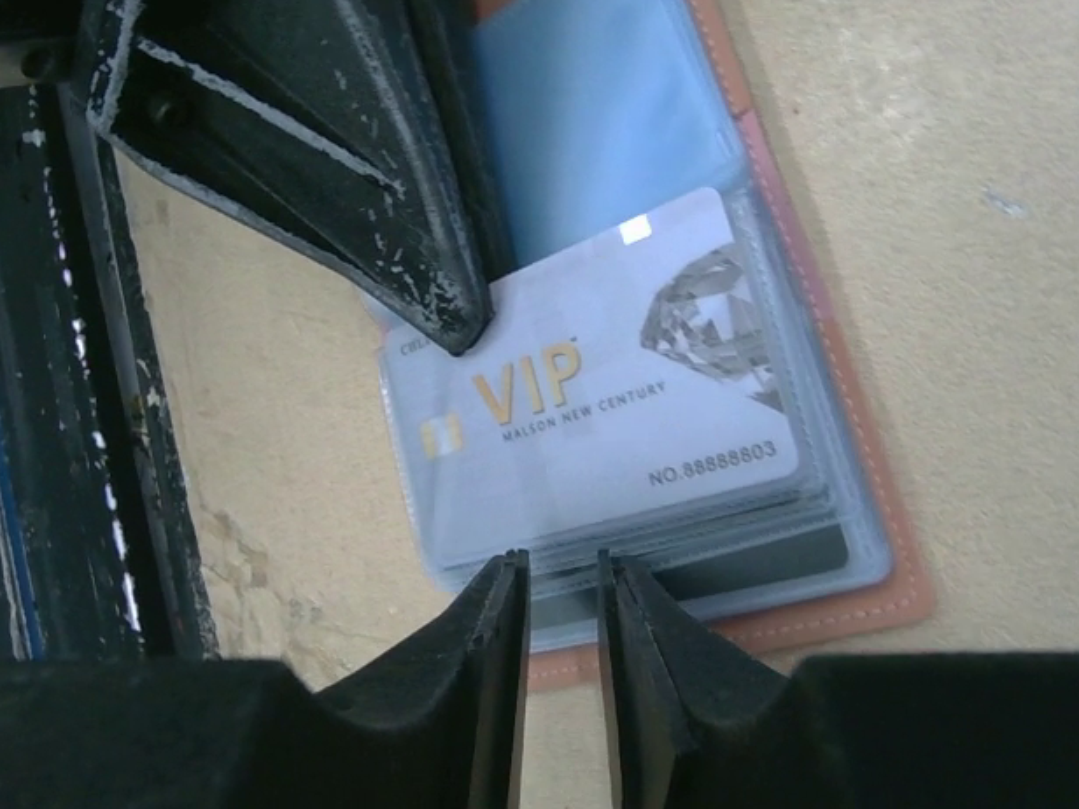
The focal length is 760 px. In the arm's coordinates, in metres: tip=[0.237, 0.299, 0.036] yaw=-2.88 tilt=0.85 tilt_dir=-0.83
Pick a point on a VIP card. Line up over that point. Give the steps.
VIP card: pixel (608, 422)
Where the gripper would land: (577, 534)
Error right in the image ~ 0.006 m
Error up in the image ~ 0.023 m
Image right, in the arm's axes = (cos(yaw), sin(yaw)) = (cos(-2.88), sin(-2.88)) = (-0.966, -0.259)
Image up, in the arm's axes = (-sin(yaw), cos(yaw)) = (0.259, -0.966)
Move = error right * image right + error up * image up = 0.006 * (-0.966, -0.259) + 0.023 * (0.259, -0.966) = (0.000, -0.024) m
Goal = tip + move = (0.237, 0.299) + (0.000, -0.024) = (0.237, 0.275) m
Length of the move = sqrt(0.000**2 + (-0.024)**2) = 0.024 m
Lined up already (within 0.02 m)? 0.024 >= 0.02, so no
